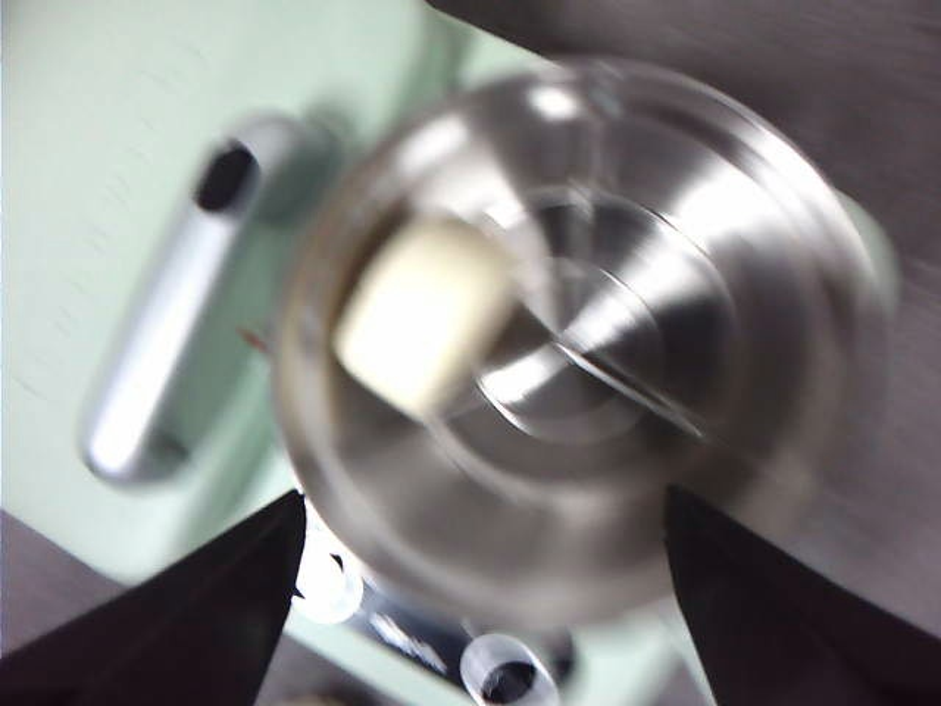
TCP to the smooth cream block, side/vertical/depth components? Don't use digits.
Left: one inch, then up: one inch, then forward: three inches.
